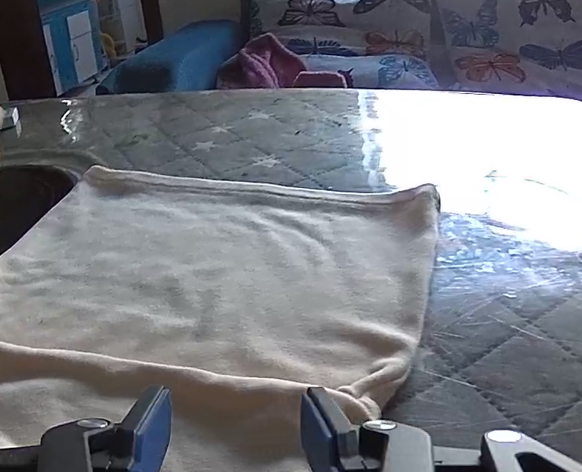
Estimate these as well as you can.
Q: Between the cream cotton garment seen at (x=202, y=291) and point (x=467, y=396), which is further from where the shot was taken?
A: the cream cotton garment seen at (x=202, y=291)
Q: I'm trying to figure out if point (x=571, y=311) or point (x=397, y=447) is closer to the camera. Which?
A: point (x=397, y=447)
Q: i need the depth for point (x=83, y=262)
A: about 33.3 cm
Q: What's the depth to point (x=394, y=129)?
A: about 50.6 cm
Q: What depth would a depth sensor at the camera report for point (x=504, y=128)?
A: about 50.1 cm
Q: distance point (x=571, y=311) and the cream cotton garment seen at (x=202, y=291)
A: about 20.0 cm
